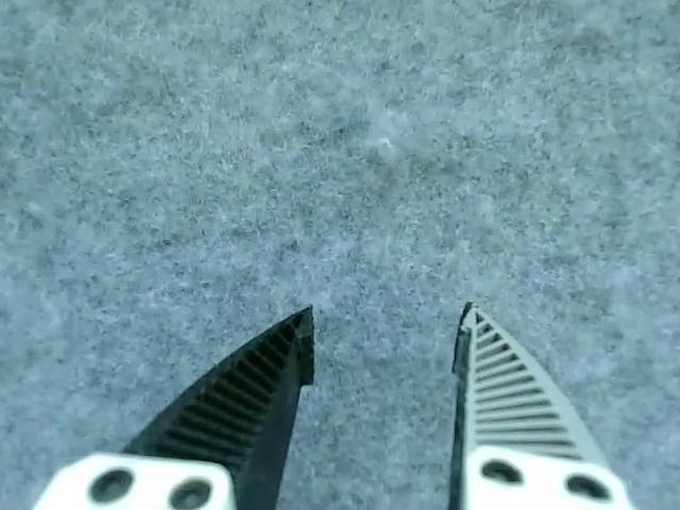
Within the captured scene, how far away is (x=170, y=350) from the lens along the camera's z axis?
0.141 metres

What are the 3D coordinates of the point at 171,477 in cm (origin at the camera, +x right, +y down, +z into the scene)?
(-2.5, 3.3, 7.2)

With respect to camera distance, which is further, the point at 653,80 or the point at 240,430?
the point at 653,80

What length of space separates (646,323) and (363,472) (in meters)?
0.090

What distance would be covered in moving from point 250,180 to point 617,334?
4.51 inches

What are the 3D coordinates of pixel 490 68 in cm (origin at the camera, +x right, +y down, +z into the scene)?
(4.5, -5.5, 14.3)

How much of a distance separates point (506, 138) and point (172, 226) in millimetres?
102

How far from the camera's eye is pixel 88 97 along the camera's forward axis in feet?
0.482

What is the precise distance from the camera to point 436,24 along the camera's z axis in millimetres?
144

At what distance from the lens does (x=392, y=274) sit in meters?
0.140

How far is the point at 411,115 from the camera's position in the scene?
0.468 ft

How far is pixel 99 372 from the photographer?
141 millimetres

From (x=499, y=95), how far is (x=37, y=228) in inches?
5.65

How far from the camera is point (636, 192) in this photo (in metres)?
0.138

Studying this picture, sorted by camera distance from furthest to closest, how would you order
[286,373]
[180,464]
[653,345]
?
[653,345] > [286,373] > [180,464]

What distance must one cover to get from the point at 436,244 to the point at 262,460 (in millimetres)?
78

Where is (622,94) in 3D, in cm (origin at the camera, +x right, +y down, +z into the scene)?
(8.2, -4.7, 14.0)

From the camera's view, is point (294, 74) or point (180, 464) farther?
point (294, 74)

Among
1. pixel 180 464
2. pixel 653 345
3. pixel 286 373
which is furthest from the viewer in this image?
pixel 653 345

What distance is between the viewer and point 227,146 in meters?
0.145

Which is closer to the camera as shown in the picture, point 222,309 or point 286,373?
point 286,373

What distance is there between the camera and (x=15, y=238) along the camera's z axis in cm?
14.4

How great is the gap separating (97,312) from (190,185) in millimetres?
47
